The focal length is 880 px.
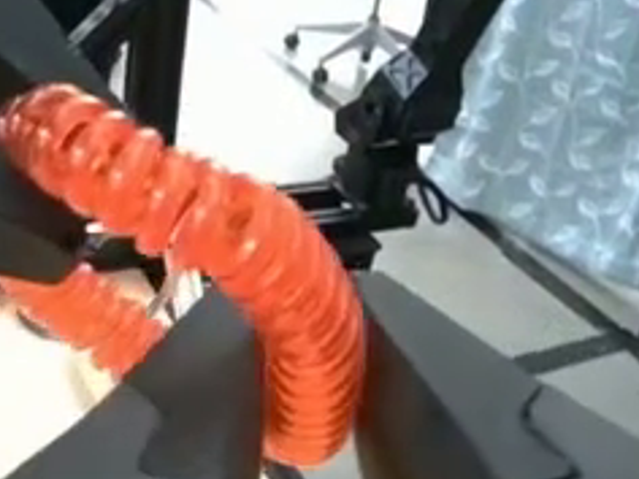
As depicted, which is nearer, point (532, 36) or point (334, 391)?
point (334, 391)

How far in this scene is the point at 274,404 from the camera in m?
0.09

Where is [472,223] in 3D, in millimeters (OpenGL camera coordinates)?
(548, 64, -3266)

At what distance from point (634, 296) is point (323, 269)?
2.92 metres

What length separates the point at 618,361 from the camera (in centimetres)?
245.7

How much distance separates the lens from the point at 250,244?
0.09 metres

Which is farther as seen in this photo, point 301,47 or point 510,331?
point 301,47

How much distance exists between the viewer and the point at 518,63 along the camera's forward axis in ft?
10.48

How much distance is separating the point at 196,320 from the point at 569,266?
9.859 feet

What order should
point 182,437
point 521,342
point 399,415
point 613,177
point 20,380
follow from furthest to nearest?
point 613,177, point 521,342, point 20,380, point 399,415, point 182,437

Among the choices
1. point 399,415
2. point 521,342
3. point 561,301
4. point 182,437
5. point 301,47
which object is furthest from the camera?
point 301,47

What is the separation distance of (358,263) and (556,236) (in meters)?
2.42

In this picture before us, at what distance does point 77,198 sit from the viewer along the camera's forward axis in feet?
0.29

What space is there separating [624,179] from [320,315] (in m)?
3.01

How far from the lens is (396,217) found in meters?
0.91

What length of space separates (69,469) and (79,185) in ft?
0.11

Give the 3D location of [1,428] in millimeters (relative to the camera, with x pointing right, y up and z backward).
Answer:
(-209, -124, -569)

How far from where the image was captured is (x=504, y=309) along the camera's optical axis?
260.9 cm

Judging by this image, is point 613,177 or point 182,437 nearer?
point 182,437

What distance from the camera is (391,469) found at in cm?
8.9

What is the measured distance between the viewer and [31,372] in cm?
62.0

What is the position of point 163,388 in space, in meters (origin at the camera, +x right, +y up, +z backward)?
(-0.013, -0.012, -0.073)

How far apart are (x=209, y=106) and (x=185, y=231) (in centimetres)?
338.2
